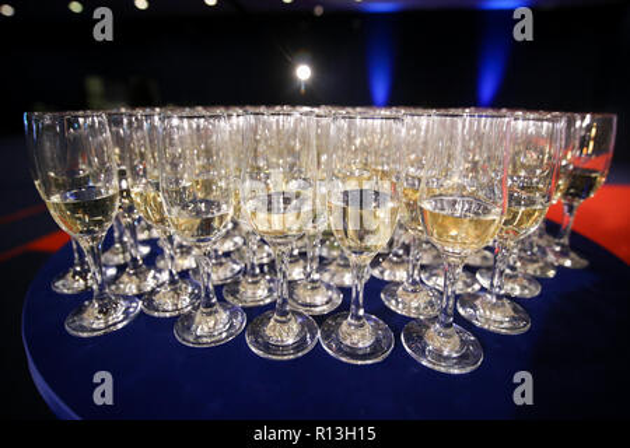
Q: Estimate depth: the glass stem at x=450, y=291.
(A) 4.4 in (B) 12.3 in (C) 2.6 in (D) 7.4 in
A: (B)
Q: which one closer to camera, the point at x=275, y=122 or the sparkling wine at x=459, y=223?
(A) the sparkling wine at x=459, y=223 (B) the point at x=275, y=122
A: (A)
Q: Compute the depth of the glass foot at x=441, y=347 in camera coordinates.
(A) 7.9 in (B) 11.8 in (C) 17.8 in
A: (B)
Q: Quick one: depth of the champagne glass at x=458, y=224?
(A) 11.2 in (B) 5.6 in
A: (A)
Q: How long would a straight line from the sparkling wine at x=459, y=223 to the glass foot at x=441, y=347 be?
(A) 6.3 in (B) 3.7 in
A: (B)
